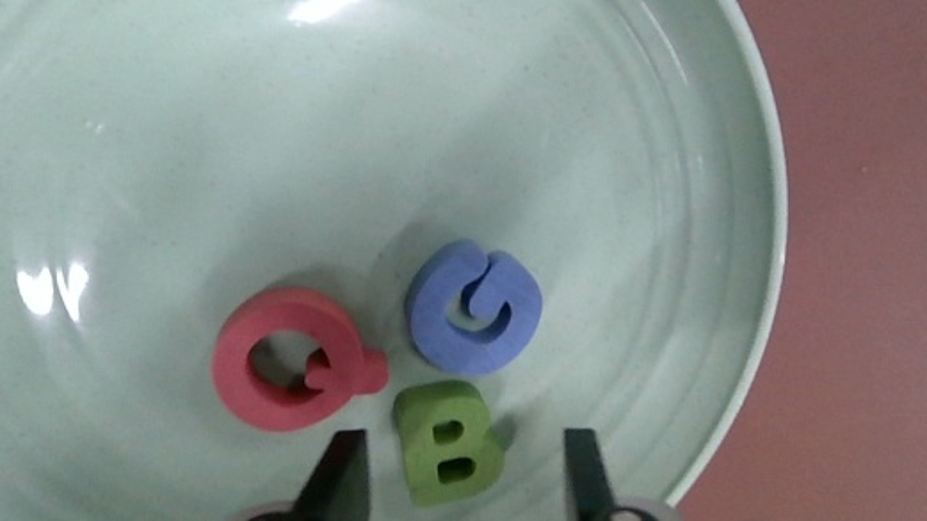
Prompt: fingertips—the pale mint plate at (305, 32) distance? No need to be exact.
Response: About 0.10 m.

